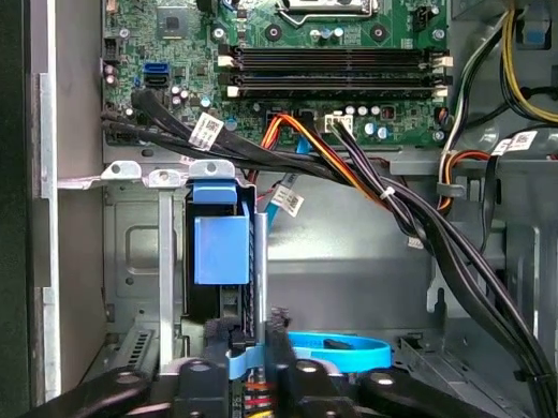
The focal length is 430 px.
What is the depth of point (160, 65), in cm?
29.3
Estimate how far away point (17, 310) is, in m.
0.14
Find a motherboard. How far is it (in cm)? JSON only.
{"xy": [254, 16], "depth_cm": 29.9}
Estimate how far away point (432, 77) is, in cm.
28.5
